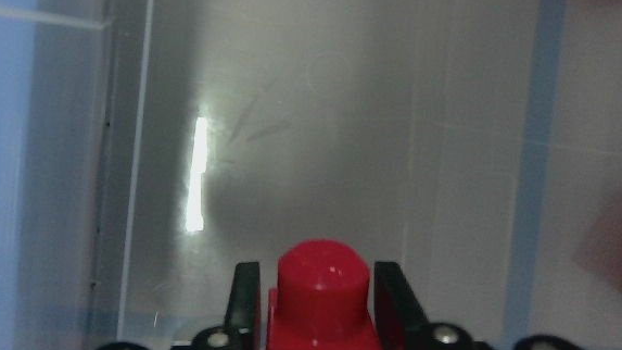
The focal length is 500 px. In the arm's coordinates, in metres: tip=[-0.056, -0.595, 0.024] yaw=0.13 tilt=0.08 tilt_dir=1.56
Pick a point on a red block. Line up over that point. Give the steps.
Red block: at (319, 321)
Spot straight below the gripper: (316, 292)
Gap right in the picture ≈ -0.002 m
Gap up in the picture ≈ 0.006 m (measured parallel to the ground, though from here the point appears below the landing spot)
Picture right, in the arm's axes = (cos(yaw), sin(yaw)) = (cos(0.13), sin(0.13)) = (0.992, 0.130)
Picture up, in the arm's axes = (-sin(yaw), cos(yaw)) = (-0.130, 0.992)
Move = gap right × picture right + gap up × picture up = -0.002 × (0.992, 0.130) + 0.006 × (-0.130, 0.992) = (-0.003, 0.006) m
Target = tip + move = (-0.056, -0.595) + (-0.003, 0.006) = (-0.059, -0.589) m
Length of the move = √((-0.003)² + 0.006²) = 0.007 m
Lined up before moving (within 0.02 m)? 0.007 < 0.02, so yes
